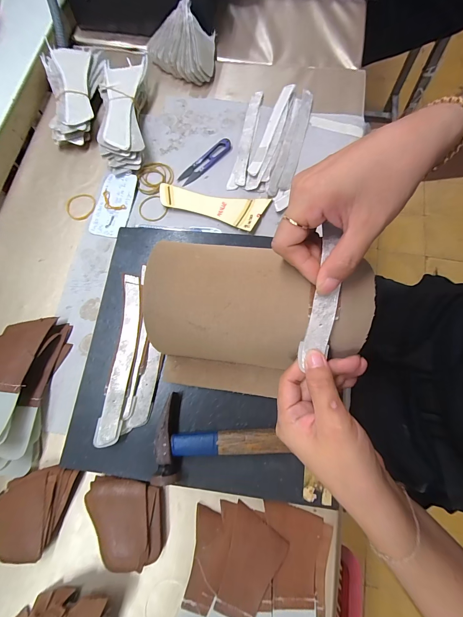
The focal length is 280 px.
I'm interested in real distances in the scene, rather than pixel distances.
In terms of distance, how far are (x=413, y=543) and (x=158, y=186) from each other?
47.5 cm

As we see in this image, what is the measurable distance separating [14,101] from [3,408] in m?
0.455

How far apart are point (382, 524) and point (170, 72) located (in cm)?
64.8

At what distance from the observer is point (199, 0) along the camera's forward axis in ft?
1.533

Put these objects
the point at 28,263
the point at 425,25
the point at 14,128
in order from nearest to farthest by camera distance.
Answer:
the point at 28,263
the point at 14,128
the point at 425,25

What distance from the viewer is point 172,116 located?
453 millimetres

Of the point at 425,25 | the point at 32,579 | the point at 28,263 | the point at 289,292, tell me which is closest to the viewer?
the point at 289,292

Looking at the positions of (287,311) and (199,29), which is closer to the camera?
(287,311)

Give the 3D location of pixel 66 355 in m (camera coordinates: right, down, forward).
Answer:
(-0.212, 0.060, 0.354)

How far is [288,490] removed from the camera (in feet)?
0.957

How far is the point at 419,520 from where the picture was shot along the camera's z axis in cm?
20.9

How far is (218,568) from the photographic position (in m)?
0.289

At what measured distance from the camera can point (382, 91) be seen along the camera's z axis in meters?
1.492

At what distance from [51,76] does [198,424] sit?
22.91 inches

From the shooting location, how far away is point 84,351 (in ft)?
1.161

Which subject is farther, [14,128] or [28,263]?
[14,128]

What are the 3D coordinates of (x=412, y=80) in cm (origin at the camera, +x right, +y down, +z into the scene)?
(73.9, -92.7, 112.2)

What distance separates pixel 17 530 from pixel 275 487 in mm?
275

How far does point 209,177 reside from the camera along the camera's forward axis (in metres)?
0.420

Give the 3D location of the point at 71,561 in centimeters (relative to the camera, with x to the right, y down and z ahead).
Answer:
(-17.4, 27.4, 30.0)

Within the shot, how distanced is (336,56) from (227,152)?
0.282 metres

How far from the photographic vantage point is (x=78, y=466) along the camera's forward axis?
304mm

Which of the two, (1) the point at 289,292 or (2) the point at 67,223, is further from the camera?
(2) the point at 67,223
